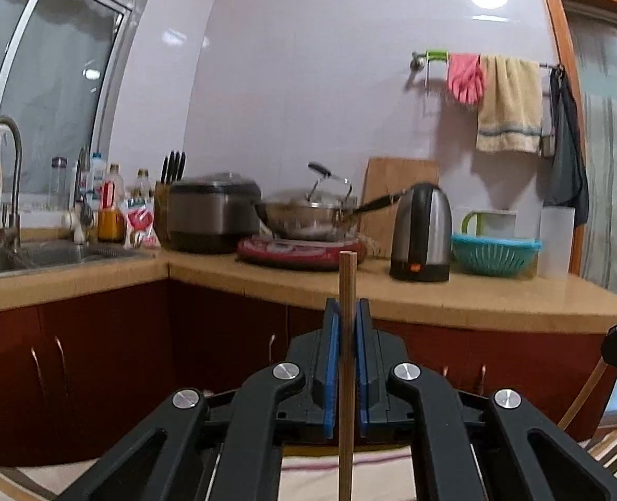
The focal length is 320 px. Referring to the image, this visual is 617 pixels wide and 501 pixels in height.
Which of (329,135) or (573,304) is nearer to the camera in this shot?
(573,304)

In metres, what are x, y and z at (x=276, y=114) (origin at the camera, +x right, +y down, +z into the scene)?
(-0.144, -0.563, 1.264)

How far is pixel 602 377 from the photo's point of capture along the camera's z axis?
1.339 feet

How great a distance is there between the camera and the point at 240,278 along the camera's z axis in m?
0.694

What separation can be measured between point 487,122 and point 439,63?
0.962 ft

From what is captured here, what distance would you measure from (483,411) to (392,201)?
2.190 feet

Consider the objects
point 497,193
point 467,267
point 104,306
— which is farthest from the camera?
point 497,193

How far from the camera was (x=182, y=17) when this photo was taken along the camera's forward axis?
1.247 metres

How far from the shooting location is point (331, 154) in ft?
3.879

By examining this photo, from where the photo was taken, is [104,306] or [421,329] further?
[104,306]

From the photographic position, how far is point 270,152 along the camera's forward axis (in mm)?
1285

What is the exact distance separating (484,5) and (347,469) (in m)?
1.477

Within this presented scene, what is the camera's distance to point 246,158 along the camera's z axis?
4.366 ft

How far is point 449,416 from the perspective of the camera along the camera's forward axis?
6.0cm

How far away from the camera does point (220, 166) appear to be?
138.8 centimetres

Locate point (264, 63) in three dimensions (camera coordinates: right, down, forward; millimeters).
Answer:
(-221, -836, 1274)

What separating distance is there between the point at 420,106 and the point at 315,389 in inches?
46.29

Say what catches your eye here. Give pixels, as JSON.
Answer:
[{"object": "upright thin wooden chopstick", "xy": [346, 414]}]
